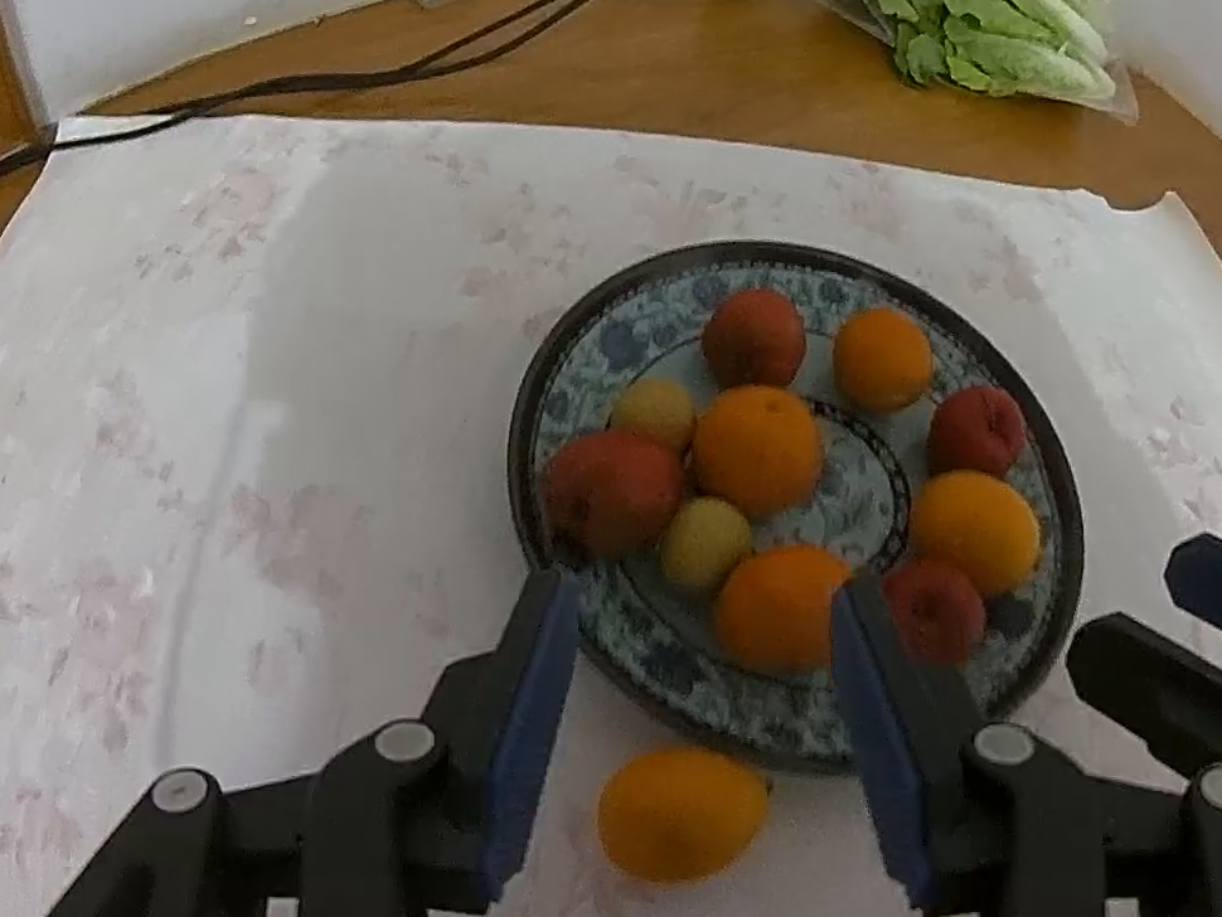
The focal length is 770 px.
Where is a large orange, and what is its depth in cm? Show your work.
Position in the image: (760, 454)
Opposite edges: (757, 386), (757, 518)
Apparent size = 518 − 386 = 132 px
Actual size ≈ 3.5 cm
Distance from the camera = focal length × actual size / apparent size = 770 × 3.5 / 132 = 20.4 cm
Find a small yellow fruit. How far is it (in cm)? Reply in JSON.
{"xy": [675, 813], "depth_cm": 14.5}
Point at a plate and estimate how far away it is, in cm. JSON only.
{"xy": [648, 636], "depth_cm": 18.6}
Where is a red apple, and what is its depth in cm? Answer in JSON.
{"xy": [976, 426], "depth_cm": 22.1}
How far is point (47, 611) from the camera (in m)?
0.154
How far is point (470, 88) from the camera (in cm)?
33.0
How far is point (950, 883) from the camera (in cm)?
6.1
